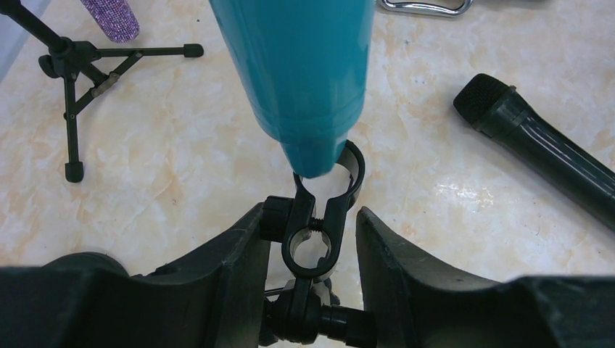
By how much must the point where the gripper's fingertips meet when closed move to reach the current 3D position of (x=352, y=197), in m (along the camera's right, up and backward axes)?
(0.015, 0.010, 0.028)

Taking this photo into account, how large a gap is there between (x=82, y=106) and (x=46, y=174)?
3.34 inches

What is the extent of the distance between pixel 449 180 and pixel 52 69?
1.312ft

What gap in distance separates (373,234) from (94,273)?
0.084 meters

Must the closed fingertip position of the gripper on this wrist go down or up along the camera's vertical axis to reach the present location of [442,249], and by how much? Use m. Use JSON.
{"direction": "down", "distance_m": 0.051}

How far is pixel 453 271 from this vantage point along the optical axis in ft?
0.249

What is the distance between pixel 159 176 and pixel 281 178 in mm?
128

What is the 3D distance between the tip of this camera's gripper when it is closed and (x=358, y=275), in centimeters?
16.2

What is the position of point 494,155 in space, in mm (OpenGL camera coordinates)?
(182, 18, -310)

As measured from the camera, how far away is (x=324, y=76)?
0.067 metres

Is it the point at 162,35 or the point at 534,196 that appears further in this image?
the point at 162,35

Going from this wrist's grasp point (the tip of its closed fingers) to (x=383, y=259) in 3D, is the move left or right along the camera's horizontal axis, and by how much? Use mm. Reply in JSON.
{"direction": "right", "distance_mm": 20}

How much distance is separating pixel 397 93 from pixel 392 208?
0.410 feet

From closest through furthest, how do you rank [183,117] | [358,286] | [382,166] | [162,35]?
[358,286] < [382,166] < [183,117] < [162,35]

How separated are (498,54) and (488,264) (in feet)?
0.738

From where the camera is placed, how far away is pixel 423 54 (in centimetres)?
34.6

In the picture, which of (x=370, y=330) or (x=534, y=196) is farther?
(x=534, y=196)

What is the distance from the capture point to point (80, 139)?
343 millimetres

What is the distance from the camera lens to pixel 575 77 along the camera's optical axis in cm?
32.7

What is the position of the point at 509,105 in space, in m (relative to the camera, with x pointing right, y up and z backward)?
(0.174, 0.061, -0.275)

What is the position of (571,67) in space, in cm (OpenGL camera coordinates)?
(27.7, 11.4, -33.1)

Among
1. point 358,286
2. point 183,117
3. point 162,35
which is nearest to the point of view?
point 358,286

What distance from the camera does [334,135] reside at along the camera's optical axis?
0.084 metres

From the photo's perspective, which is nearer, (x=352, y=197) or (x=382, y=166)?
(x=352, y=197)

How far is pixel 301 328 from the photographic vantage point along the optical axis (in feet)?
0.331

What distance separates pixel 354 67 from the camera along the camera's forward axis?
0.068 m

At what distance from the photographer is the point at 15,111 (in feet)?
1.176
